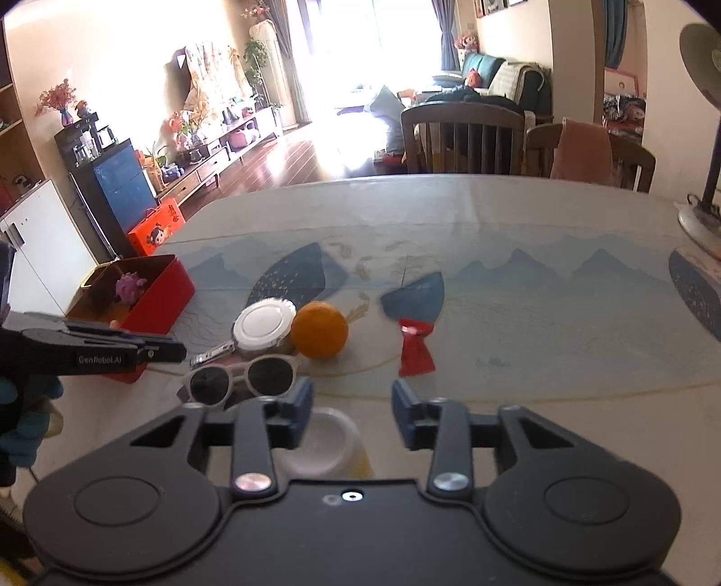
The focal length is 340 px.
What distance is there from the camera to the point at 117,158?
67.84 inches

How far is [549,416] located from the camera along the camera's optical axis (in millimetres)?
239

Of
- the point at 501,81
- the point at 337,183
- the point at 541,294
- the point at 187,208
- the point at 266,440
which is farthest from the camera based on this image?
the point at 187,208

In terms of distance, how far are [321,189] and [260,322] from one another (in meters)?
0.373

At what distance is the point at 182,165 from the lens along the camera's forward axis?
263.1 cm

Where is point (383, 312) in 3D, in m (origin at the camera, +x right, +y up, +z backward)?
(0.033, -0.002, -0.364)

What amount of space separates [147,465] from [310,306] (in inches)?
10.24

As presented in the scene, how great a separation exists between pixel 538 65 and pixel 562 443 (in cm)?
235.4

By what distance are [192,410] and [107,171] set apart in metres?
2.435

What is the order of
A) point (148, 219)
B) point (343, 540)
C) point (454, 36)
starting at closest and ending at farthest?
point (343, 540) < point (148, 219) < point (454, 36)

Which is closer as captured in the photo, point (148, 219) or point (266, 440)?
point (266, 440)

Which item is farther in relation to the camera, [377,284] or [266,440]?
[377,284]

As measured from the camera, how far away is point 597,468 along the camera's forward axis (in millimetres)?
52

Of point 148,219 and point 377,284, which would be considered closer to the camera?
point 377,284

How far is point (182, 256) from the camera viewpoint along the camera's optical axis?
55.0cm

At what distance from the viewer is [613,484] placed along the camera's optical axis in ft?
0.147

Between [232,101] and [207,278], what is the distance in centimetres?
387.6

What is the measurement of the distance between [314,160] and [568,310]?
10.477ft

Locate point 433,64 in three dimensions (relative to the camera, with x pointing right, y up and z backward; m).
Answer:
(1.090, 3.329, -3.570)

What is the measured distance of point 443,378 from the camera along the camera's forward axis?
0.291 m

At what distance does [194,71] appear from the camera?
250.4 cm

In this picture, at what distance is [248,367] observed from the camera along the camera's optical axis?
305mm

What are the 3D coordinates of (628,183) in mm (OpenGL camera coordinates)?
(873, 402, -740)
